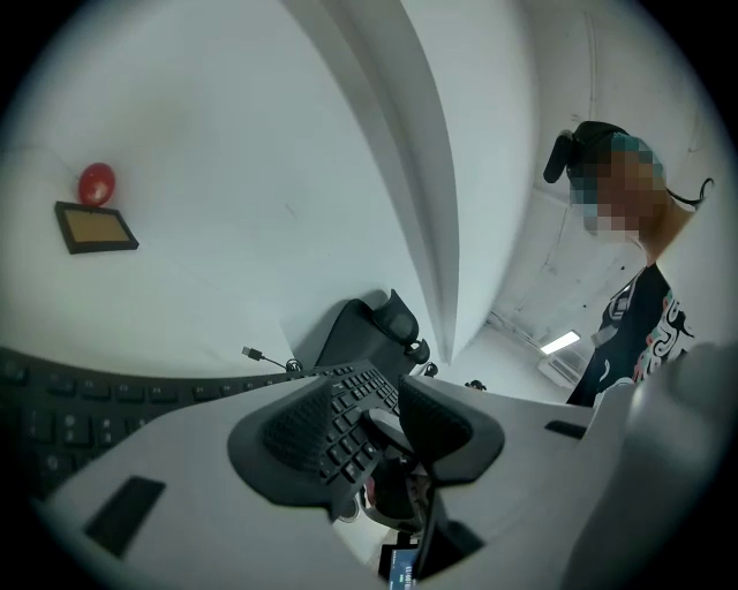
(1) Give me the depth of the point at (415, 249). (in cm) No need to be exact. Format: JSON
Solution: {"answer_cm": 82}
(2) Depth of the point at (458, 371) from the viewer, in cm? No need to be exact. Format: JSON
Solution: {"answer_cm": 400}
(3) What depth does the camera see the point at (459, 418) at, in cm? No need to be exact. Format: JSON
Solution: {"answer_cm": 5}
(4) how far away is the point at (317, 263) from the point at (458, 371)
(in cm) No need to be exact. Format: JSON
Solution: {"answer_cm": 474}
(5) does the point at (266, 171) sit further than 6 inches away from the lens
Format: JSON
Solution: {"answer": true}
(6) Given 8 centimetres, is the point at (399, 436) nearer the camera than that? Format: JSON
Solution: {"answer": false}
